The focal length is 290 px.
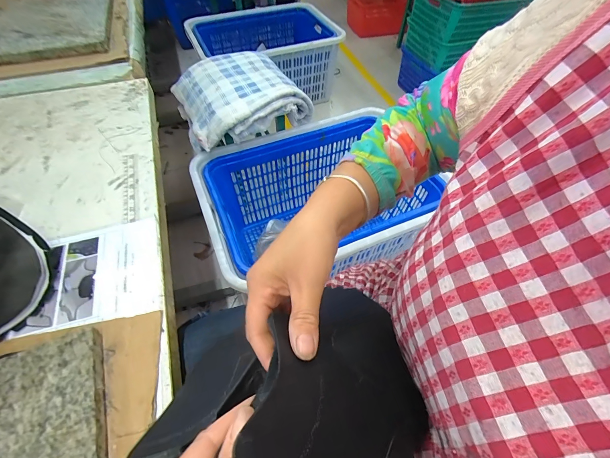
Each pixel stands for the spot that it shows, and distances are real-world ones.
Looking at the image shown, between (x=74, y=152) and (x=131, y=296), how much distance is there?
338 millimetres

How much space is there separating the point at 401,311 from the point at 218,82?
3.597ft

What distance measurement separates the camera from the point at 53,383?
0.292m

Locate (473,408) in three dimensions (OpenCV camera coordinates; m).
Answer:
(0.086, 0.092, 0.149)

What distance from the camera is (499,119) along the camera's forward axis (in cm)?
18.9

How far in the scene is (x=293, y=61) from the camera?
162.1 cm

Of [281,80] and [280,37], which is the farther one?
[280,37]

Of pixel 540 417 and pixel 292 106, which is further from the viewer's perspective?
pixel 292 106

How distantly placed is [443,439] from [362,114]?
3.885 ft

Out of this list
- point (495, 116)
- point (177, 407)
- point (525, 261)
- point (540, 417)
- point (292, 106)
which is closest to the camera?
point (540, 417)

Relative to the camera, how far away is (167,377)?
32.3 centimetres

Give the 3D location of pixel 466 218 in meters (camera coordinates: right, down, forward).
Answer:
(0.099, -0.006, 0.179)

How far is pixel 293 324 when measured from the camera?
0.730 feet

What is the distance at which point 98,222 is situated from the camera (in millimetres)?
441

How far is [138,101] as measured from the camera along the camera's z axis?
24.86 inches

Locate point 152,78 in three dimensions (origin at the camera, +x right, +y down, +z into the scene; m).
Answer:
(-0.934, -0.919, 1.786)

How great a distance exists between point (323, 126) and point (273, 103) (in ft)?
0.795

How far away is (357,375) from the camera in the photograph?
0.222 metres

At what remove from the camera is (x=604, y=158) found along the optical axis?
0.468 feet

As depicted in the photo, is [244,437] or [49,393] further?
[49,393]

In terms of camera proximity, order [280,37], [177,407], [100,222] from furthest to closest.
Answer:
[280,37], [100,222], [177,407]

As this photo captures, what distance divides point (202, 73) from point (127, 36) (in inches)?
13.18

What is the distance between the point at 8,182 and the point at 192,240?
0.793 metres
